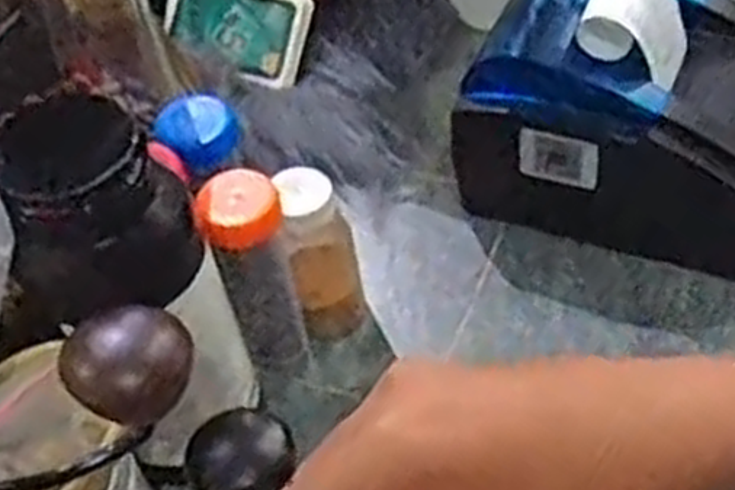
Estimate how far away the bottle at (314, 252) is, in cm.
52.6
